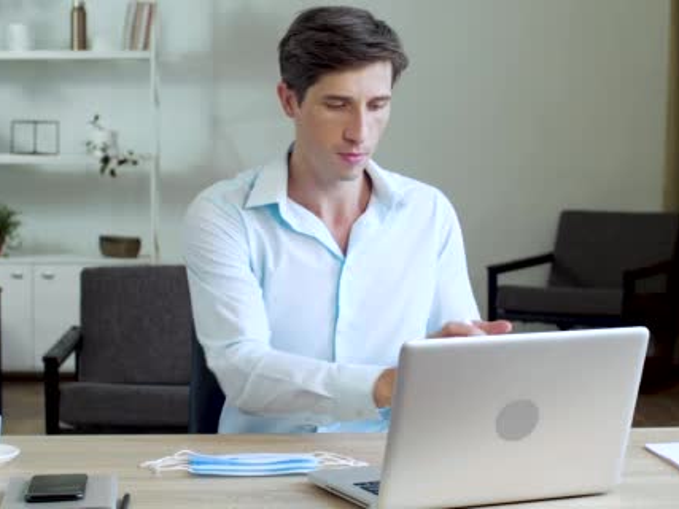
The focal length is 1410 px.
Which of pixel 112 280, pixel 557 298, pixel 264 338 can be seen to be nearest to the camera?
pixel 264 338

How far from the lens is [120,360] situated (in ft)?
14.1

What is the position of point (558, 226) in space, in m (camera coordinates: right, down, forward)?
(1.02, -0.13, 6.55)

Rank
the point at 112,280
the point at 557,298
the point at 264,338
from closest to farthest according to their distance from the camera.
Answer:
the point at 264,338 < the point at 112,280 < the point at 557,298

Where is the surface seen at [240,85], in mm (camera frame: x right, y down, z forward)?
(-462, -794, 6598)

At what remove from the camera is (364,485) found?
70.7 inches

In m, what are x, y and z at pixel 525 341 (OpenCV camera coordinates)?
(0.22, 0.10, 1.64)

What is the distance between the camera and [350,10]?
2227 mm

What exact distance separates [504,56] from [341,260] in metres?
4.41

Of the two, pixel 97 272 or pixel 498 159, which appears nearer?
pixel 97 272

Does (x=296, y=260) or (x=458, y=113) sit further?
(x=458, y=113)

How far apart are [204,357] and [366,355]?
0.27 metres

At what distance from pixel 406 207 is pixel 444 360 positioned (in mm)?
868

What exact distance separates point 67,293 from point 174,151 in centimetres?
89

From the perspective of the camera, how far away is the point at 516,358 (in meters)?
1.64

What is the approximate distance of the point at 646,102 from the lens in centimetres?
664

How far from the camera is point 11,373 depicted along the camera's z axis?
6.39 meters

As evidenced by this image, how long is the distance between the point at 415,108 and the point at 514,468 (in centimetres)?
502

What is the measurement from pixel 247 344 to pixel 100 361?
220 cm

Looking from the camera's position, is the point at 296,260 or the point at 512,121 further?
the point at 512,121

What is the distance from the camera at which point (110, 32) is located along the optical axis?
656 cm

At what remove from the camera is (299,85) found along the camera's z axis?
2.25m

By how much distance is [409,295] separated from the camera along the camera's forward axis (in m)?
2.41
